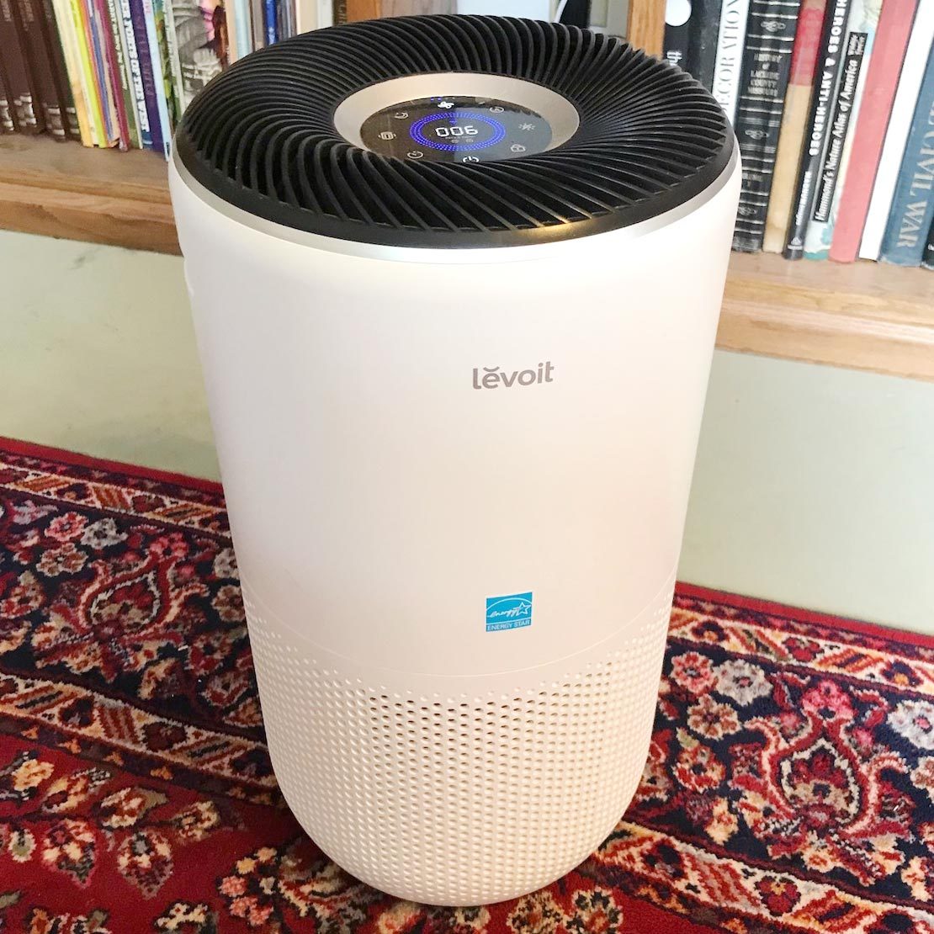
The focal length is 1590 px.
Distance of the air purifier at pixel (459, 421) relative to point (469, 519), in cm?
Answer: 6.0 centimetres
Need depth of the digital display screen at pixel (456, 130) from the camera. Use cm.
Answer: 85.3 centimetres
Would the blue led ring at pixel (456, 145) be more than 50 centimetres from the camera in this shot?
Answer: yes
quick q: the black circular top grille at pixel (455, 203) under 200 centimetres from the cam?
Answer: yes
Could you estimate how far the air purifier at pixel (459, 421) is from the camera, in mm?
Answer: 770 millimetres
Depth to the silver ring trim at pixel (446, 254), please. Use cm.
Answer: 73.2 centimetres
